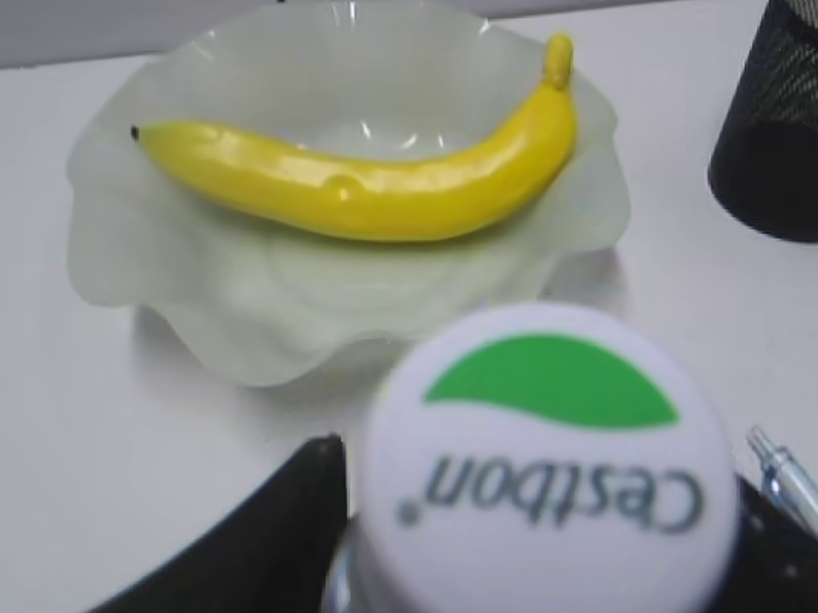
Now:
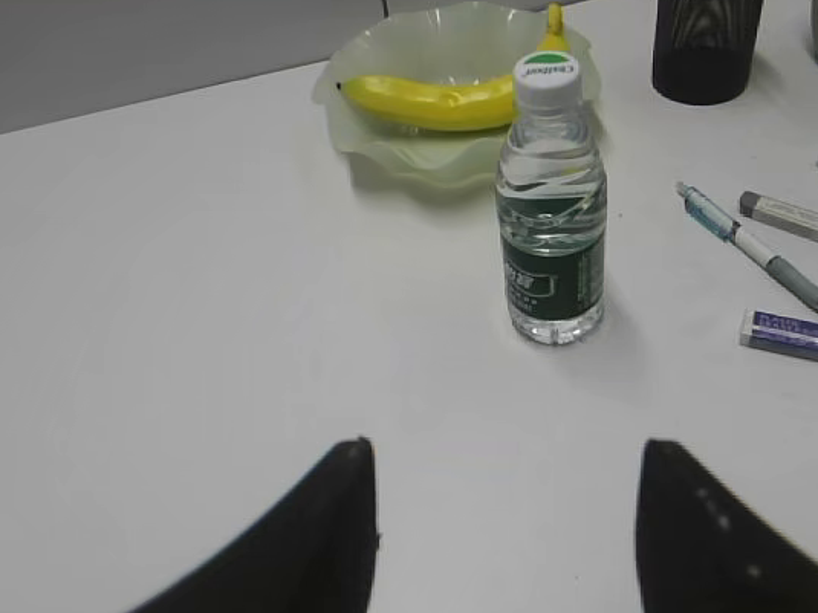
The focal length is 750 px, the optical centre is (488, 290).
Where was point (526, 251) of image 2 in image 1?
out of view
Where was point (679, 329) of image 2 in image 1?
out of view
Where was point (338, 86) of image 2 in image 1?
[134, 133]
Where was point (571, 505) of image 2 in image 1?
out of view
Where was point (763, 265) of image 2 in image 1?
out of view
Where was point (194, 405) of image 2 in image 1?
out of view
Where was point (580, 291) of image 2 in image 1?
out of view
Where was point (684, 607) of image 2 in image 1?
on the gripper
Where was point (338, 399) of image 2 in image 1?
out of view
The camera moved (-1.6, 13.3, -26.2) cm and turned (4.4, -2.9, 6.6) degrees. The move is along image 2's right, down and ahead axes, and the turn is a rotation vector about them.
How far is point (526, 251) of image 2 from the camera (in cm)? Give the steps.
Same point in image 1: out of view, so can't triangulate
Estimated depth ~ 37.8 cm
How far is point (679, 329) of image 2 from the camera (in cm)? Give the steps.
Same point in image 1: out of view, so can't triangulate
Estimated depth ~ 44.2 cm
